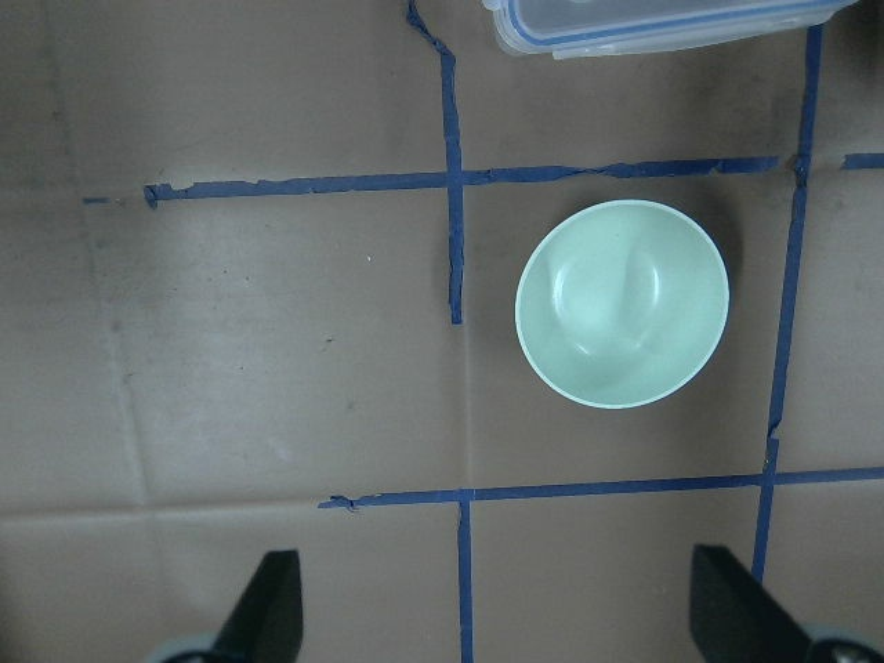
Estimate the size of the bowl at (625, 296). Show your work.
Real size ≈ 13.5 cm
Edge pixels: (515, 304), (728, 304)
Apparent size = 728 - 515 = 213 px
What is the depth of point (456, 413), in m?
0.475
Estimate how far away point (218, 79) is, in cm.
40.7
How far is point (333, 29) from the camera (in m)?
0.402
